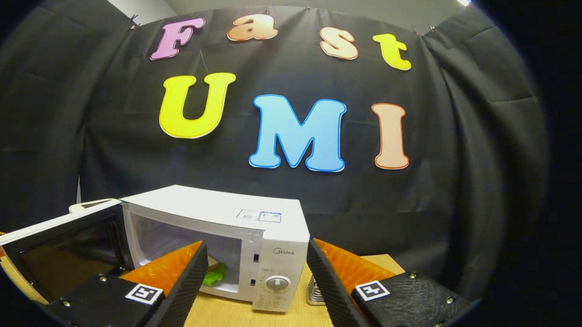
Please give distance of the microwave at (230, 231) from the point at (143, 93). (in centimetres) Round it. 84 centimeters
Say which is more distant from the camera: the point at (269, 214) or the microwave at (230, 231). The point at (269, 214) is more distant.
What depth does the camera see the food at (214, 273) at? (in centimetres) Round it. 35 centimeters or so.
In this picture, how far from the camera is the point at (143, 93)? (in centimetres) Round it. Estimated at 66 centimeters.
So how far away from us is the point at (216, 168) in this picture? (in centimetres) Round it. 68 centimeters from the camera.
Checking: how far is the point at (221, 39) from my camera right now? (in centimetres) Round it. Close to 71 centimeters.
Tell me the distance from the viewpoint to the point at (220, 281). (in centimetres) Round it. The camera is 35 centimeters from the point at (220, 281).
